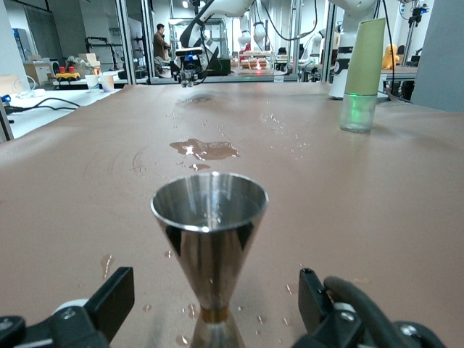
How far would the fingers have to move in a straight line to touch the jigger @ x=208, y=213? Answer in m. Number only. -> 0.054
